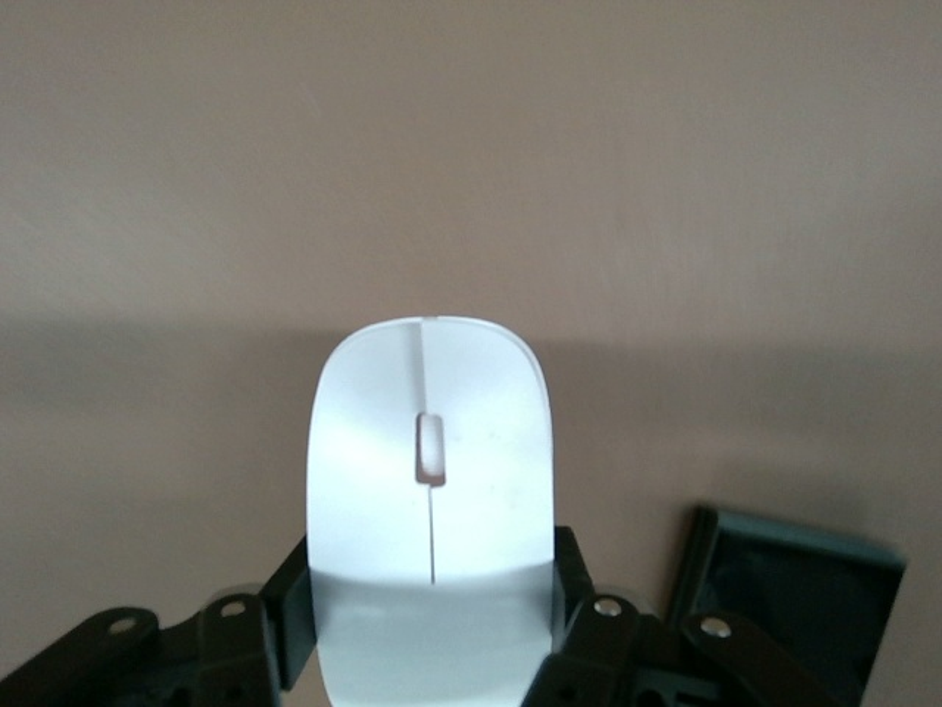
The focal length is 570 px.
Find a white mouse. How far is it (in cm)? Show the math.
Pixel: (430, 472)
Opposite edges: (308, 511), (552, 511)
Apparent size = 552 − 308 = 244 px
Actual size ≈ 5.9 cm
Distance from the camera = focal length × actual size / apparent size = 570 × 5.9 / 244 = 13.8 cm
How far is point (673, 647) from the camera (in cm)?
10.9
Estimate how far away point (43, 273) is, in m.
0.188
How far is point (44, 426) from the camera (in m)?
0.192
